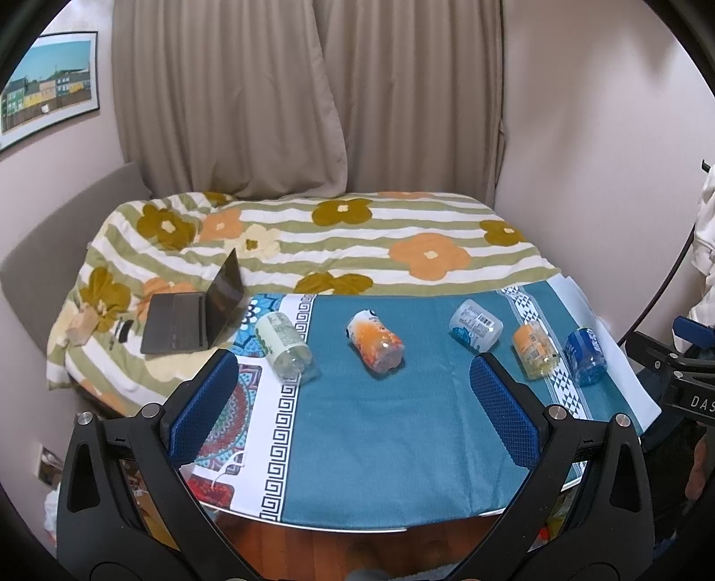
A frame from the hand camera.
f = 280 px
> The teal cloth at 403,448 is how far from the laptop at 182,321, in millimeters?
730
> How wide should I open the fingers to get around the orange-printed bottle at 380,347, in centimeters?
5.4
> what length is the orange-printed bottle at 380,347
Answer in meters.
0.099
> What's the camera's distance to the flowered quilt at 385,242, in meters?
1.022
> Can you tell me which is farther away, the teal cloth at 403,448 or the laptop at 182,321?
laptop
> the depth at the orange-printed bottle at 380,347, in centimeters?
36.9
